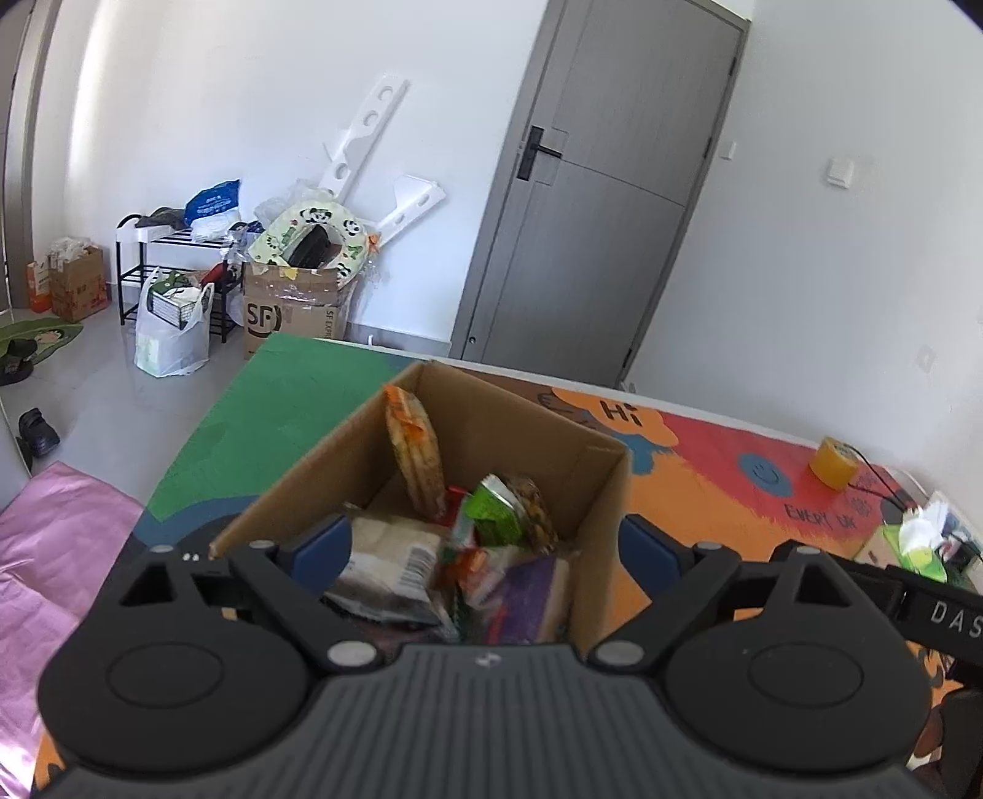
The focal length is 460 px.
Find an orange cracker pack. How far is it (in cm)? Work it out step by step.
Location: (415, 455)
Edges: (395, 459), (439, 447)
Span in the image = √((439 − 395)² + (459 − 447)²) = 46 px
Real span ≈ 2.7 cm
Distance from the camera = focal length × real span ÷ span in the image = 460 × 2.7 ÷ 46 = 27.0 cm
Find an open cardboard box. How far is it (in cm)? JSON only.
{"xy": [590, 486], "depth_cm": 30.8}
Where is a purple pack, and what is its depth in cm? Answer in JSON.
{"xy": [529, 597], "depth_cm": 20.8}
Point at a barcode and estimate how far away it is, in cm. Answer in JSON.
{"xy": [416, 571], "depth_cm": 19.1}
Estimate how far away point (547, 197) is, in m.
1.71
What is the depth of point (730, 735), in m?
0.04
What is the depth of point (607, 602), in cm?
18.5
